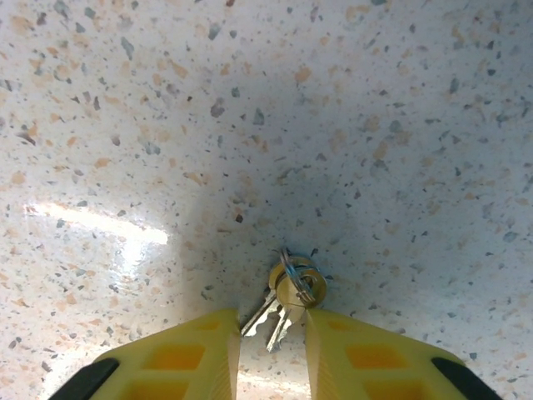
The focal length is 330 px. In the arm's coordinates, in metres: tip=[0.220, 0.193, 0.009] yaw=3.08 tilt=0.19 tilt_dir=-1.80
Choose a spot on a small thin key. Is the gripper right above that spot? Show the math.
Small thin key: pixel (271, 304)
Where the gripper would land: (272, 322)
Gap right in the picture: about 0.000 m
Gap up in the picture: about 0.006 m
Picture right, in the arm's axes = (cos(yaw), sin(yaw)) = (cos(3.08), sin(3.08)) = (-0.998, 0.062)
Picture up, in the arm's axes = (-sin(yaw), cos(yaw)) = (-0.062, -0.998)
Move = gap right * picture right + gap up * picture up = 0.000 * (-0.998, 0.062) + 0.006 * (-0.062, -0.998) = (0.000, -0.006) m
New position = tip + move = (0.220, 0.193) + (0.000, -0.006) = (0.220, 0.187) m
Length of the move = sqrt(0.000^2 + (-0.006)^2) = 0.006 m
Lined up (within 0.02 m)? 0.006 < 0.02, so yes
